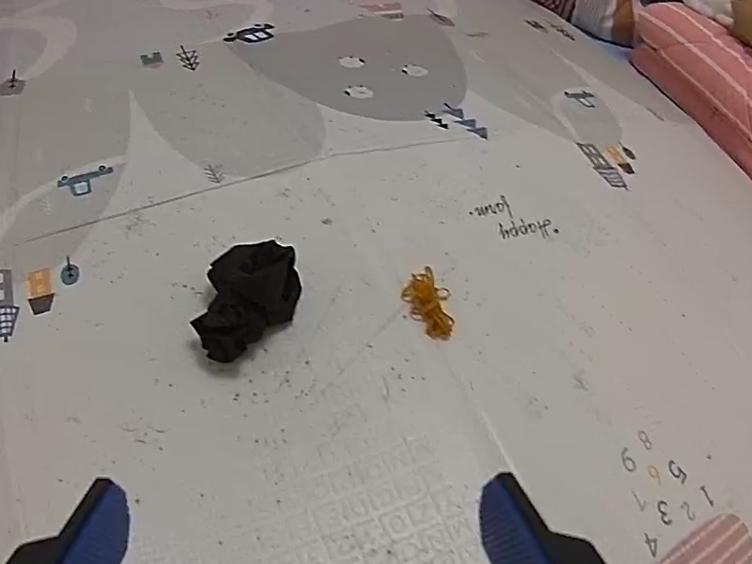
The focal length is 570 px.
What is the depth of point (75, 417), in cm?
47.7
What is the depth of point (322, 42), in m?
0.882
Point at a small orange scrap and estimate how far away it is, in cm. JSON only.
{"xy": [426, 298], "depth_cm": 55.3}
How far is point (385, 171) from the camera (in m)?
0.673
